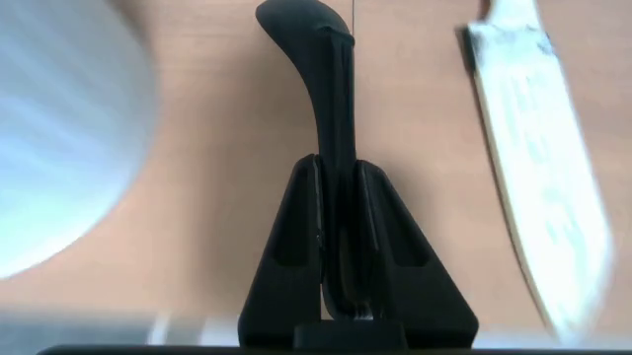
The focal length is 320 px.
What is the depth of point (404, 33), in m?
0.22
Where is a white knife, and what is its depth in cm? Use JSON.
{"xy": [547, 183], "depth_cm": 18.5}
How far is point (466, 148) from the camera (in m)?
0.20
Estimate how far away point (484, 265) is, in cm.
17.8
